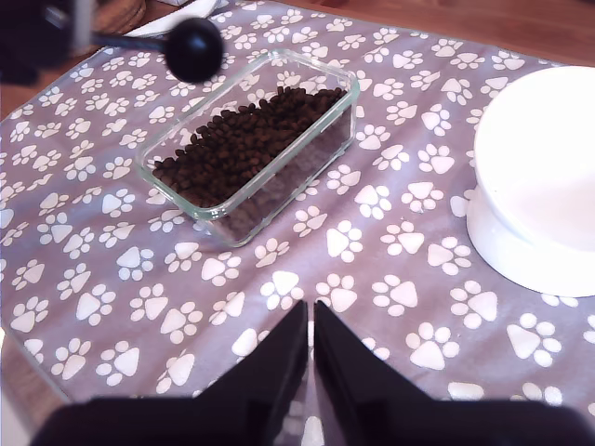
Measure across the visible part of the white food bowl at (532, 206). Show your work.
Actual size: about 14.2 cm
Edge pixels: (530, 74), (530, 288)
Apparent size = 288 - 74 = 214 px
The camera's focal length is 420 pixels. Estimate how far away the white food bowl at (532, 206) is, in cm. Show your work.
Distance from the camera = focal length * actual size / apparent size = 420 * 14.2 / 214 = 27.9 cm
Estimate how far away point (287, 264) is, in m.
0.33
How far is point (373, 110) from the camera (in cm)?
42.8
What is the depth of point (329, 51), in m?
0.50
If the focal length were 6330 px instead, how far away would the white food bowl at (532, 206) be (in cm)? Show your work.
Distance from the camera = focal length * actual size / apparent size = 6330 * 14.2 / 214 = 420.0 cm
